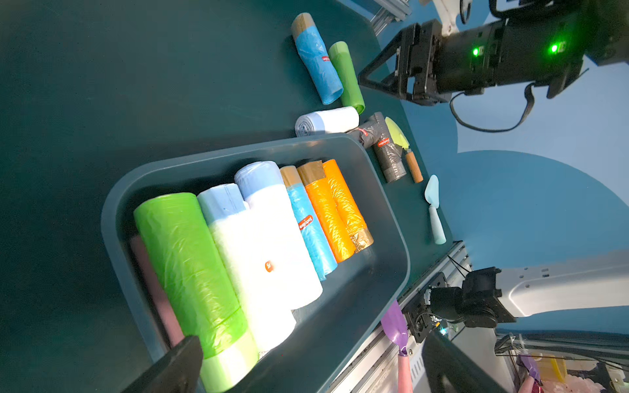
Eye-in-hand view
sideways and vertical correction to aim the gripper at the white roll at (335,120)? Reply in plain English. 44mm to the right and 46mm up should do it.
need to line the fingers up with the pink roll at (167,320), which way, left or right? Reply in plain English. Easy: left.
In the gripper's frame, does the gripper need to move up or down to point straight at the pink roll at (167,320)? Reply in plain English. In the end effector's frame, the vertical direction toward the pink roll at (167,320) is down.
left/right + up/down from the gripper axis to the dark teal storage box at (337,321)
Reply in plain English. To center the dark teal storage box at (337,321) on the tool axis, the gripper moves 38mm to the right and 176mm down.
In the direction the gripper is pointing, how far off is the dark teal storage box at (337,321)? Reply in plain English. 146mm along the approach axis.
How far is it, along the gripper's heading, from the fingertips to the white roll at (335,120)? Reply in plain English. 354mm.
